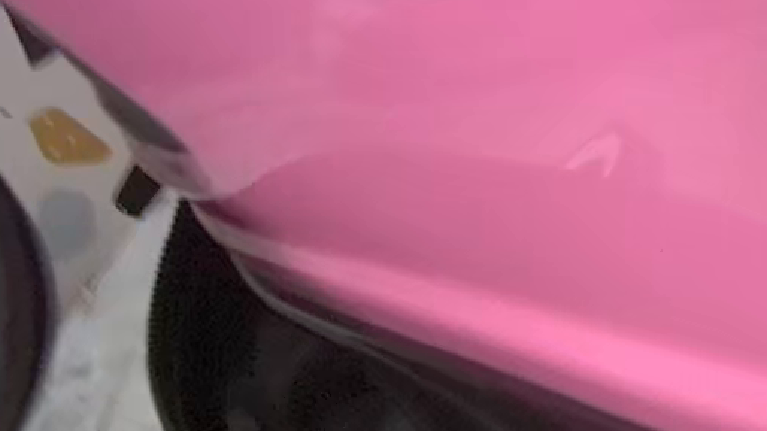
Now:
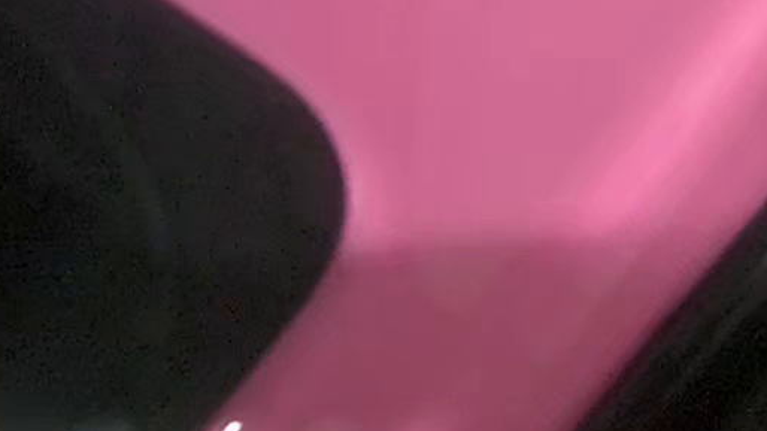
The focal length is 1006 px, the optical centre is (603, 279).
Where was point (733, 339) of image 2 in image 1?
moved
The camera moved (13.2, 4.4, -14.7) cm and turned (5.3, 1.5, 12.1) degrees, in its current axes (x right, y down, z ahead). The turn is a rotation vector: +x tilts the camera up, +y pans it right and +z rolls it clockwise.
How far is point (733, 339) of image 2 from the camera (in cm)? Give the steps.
Match in image 1: it moved, so can't triangulate
Depth by eye ≈ 8.9 cm
